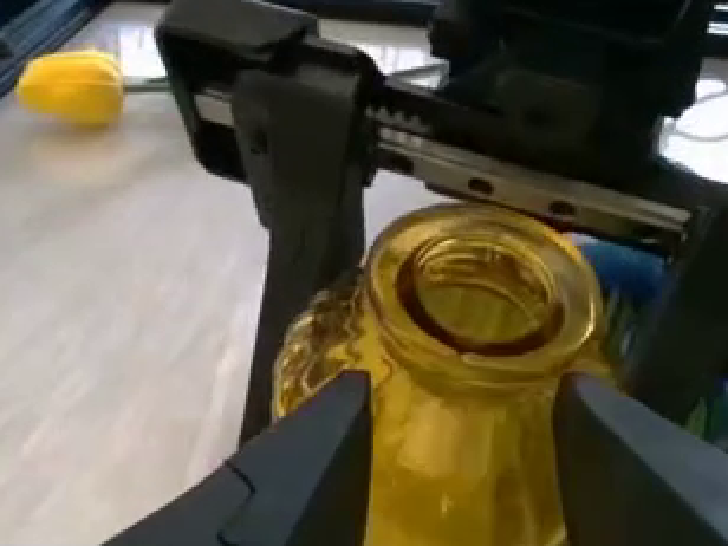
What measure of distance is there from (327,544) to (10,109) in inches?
14.64

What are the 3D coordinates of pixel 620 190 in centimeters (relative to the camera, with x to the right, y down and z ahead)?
(5.7, -1.9, 16.8)

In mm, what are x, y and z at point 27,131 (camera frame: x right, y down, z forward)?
(-159, -67, 368)

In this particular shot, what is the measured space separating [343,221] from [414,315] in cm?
4.2

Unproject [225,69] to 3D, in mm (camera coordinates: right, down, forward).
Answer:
(-31, -46, 175)

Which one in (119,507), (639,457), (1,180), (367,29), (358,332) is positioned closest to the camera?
(639,457)

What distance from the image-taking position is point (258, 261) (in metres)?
0.29

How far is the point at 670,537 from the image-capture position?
0.07 metres

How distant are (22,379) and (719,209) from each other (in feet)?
0.67

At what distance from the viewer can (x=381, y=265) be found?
13.1 centimetres

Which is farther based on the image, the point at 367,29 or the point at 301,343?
the point at 367,29

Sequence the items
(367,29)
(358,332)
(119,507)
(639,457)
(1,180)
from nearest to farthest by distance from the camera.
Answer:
1. (639,457)
2. (358,332)
3. (119,507)
4. (1,180)
5. (367,29)

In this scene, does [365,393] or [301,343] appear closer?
[365,393]

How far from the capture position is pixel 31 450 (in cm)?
22.1

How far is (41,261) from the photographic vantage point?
0.29 m

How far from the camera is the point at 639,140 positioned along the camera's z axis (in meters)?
0.17

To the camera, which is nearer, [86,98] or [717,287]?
[717,287]

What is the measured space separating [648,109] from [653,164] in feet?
0.04

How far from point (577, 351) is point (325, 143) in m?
0.07

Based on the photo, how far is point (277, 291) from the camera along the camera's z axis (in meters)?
0.17

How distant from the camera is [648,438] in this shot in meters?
0.08

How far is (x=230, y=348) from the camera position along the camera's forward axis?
0.26m

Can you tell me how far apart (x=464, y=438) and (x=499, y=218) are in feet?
0.14
